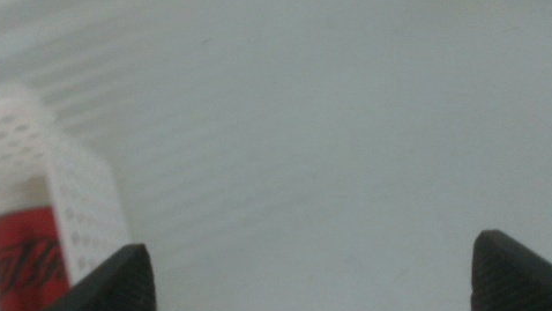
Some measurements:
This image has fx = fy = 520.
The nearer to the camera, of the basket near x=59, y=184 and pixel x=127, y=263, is pixel x=127, y=263.
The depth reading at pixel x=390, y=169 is 0.436 metres.
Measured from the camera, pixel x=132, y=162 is 0.465 metres away.
